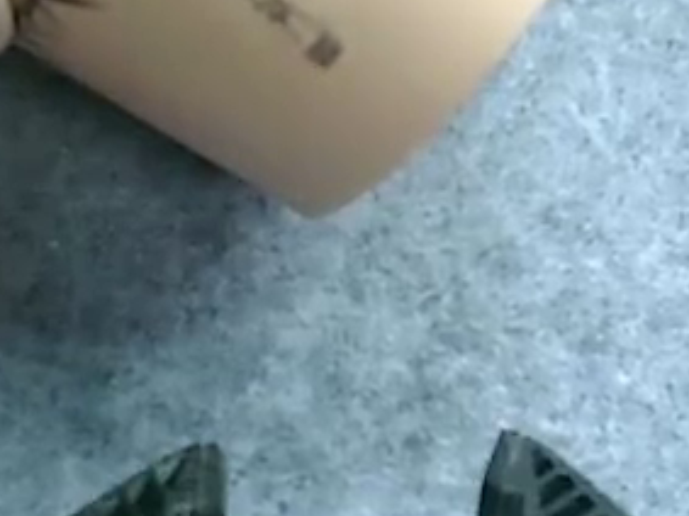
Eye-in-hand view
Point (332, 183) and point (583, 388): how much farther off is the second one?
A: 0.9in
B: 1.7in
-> B
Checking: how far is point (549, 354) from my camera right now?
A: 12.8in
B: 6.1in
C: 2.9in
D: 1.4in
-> B
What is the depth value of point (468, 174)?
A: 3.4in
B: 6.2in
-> B
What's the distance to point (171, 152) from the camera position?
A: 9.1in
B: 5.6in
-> B
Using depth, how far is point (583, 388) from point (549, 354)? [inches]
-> 0.3in
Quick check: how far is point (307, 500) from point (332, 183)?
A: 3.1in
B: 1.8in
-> B
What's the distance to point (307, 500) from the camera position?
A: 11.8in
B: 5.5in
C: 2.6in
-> B
